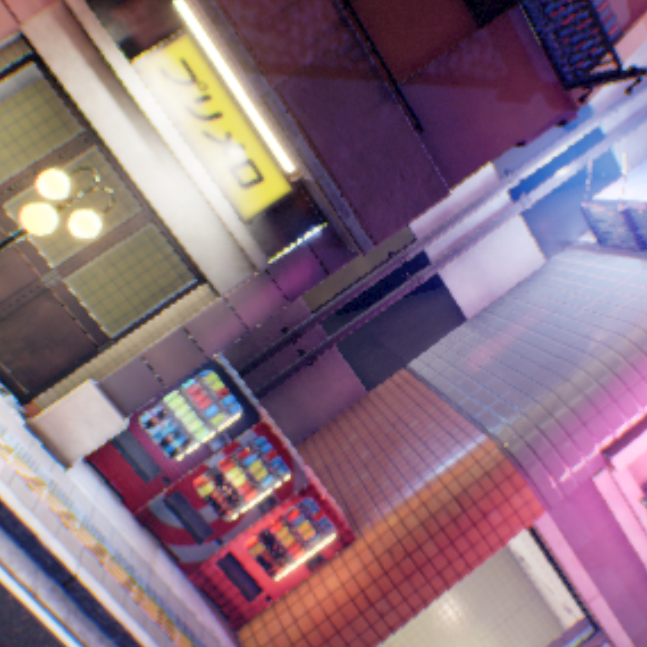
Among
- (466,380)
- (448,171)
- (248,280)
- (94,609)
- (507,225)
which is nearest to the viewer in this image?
(94,609)

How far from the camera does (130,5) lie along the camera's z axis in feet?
27.1

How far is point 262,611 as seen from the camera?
33.9 feet

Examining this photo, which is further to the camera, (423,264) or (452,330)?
(423,264)

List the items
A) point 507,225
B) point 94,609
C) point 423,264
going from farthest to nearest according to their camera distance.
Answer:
point 423,264
point 507,225
point 94,609

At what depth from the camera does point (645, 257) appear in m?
12.3

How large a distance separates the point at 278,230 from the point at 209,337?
1527 millimetres

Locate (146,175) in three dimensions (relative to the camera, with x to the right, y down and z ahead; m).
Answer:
(-1.93, -1.65, 8.41)

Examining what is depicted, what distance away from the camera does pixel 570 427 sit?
1011 cm

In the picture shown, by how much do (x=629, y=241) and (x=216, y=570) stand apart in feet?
29.7

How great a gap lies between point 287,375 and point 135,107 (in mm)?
6656

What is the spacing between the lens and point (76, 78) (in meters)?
8.11

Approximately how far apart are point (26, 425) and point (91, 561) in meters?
1.83

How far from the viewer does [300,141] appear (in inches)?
306

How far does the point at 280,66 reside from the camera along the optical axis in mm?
7589

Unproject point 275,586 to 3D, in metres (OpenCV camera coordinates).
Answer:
(-0.61, 3.67, 10.26)

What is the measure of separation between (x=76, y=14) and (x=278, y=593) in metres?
7.64

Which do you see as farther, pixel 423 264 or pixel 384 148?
pixel 423 264

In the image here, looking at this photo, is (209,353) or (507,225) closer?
(209,353)

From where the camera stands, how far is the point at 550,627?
64.0 feet

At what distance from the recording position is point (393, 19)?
899 cm

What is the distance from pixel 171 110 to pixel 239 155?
874mm

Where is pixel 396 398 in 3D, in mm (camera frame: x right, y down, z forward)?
(1431, 1412, 13615)
